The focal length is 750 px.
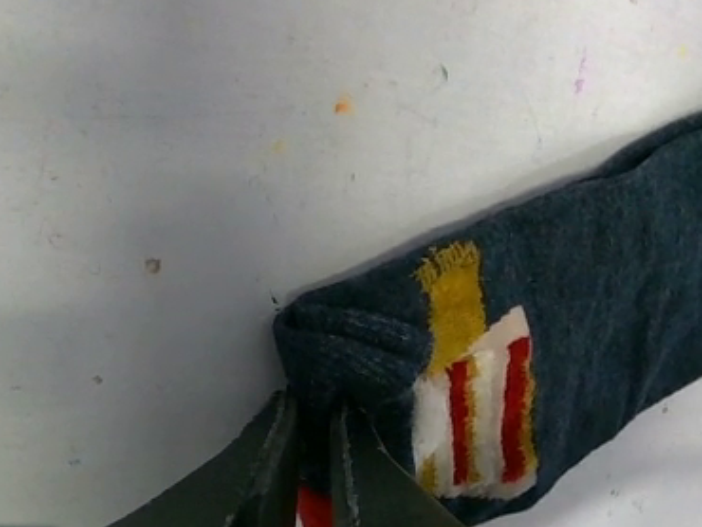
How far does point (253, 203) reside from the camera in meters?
0.13

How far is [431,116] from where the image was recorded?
0.14 metres

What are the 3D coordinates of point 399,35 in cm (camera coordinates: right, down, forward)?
(0.9, -4.0, 13.5)

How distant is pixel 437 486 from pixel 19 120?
0.12 metres

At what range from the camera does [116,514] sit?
0.465 ft

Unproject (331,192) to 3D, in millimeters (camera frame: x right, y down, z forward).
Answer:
(-4, -13, 140)

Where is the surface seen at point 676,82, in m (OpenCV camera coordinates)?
(0.076, -0.042, 0.176)

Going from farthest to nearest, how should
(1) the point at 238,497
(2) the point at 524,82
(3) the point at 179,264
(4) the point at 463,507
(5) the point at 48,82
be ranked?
(4) the point at 463,507 > (2) the point at 524,82 > (3) the point at 179,264 > (5) the point at 48,82 > (1) the point at 238,497

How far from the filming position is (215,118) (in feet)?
0.40

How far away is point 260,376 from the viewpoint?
147 mm

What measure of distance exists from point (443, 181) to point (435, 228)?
0.40 inches

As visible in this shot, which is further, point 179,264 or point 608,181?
point 608,181

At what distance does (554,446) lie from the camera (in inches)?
7.13

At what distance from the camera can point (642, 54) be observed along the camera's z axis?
16.7 cm

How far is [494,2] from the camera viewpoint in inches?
5.62

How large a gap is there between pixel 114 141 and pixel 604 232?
0.11m

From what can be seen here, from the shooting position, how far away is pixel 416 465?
160mm

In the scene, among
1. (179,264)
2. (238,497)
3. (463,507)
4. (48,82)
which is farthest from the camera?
(463,507)

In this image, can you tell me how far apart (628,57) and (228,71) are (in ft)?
0.30

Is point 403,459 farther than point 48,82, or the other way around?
point 403,459

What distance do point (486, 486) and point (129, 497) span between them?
8.3 cm

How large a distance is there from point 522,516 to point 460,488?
0.178 ft

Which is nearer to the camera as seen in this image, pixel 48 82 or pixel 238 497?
pixel 238 497
